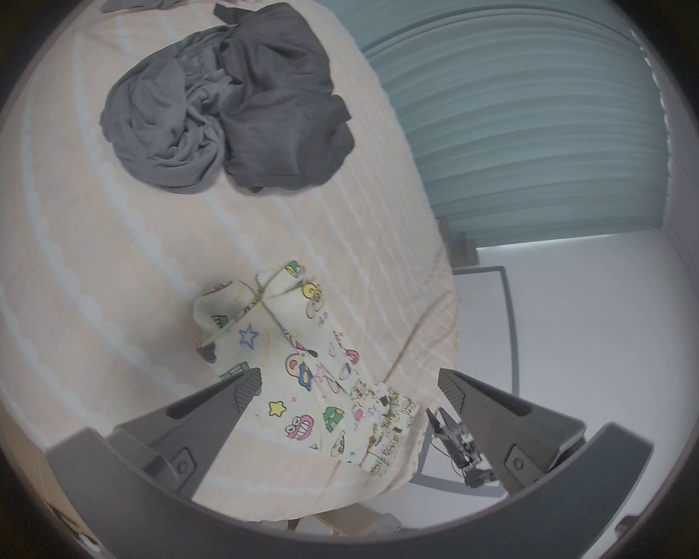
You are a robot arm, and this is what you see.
From this vantage point, how far off is point (244,405) in millimetres?
Answer: 71 mm
which of point (447,210) and point (495,317) does the camera see from farther away
Answer: point (447,210)
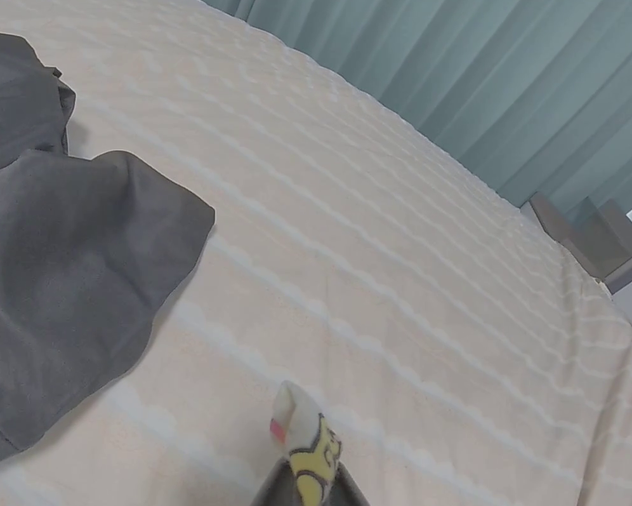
From this vantage point, how far off is point (110,269) in millimetres?
Answer: 188 mm
which of point (165,268) and point (144,388) does the camera see from farther away
Answer: point (165,268)
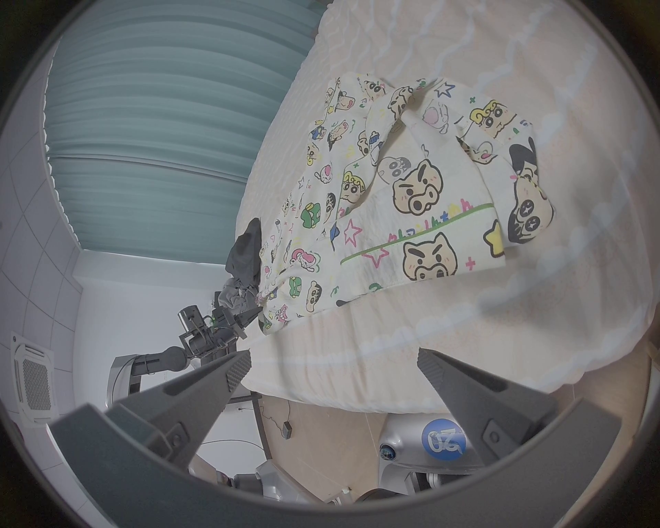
From this vantage point, how far off is point (248,286) in millimetres?
Answer: 630 mm
which of point (463,329) and point (348,258) does the camera see from farther away
Answer: point (348,258)
